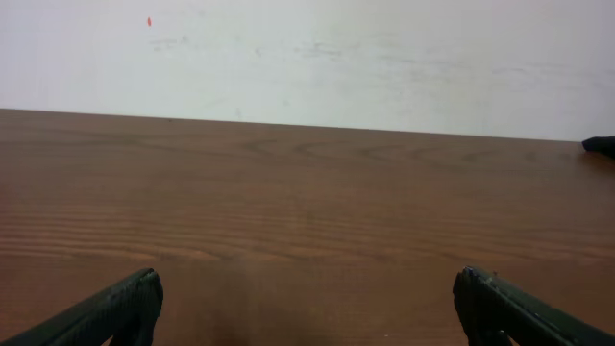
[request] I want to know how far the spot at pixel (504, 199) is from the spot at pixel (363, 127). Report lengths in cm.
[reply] 28.2
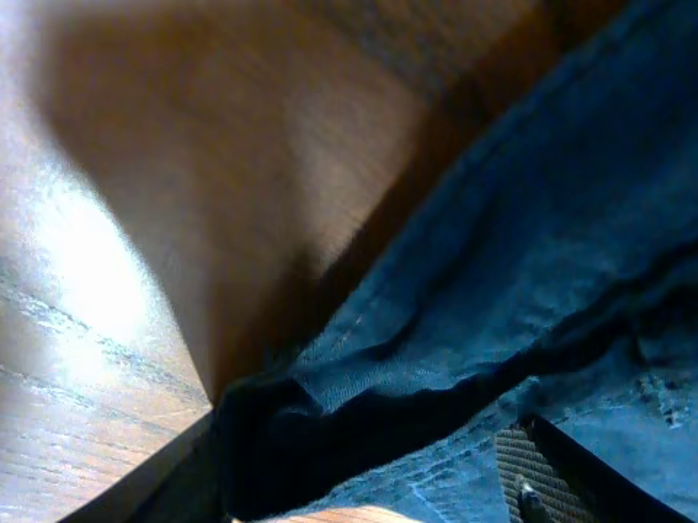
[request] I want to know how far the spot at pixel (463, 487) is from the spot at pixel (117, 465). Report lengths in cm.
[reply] 8.5
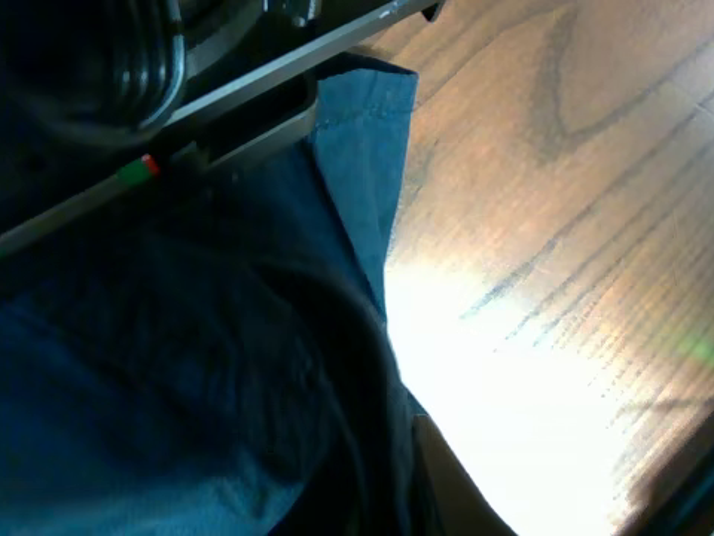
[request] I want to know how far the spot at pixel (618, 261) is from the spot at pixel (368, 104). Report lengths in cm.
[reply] 12.7
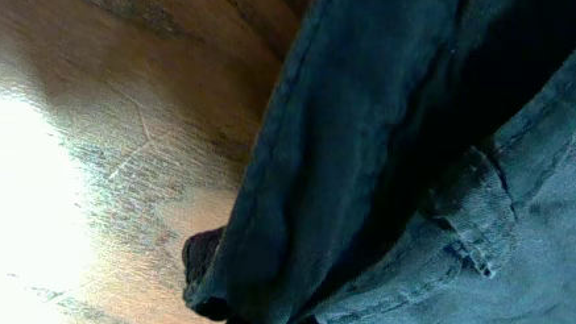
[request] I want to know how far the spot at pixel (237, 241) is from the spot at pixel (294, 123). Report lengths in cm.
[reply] 2.8
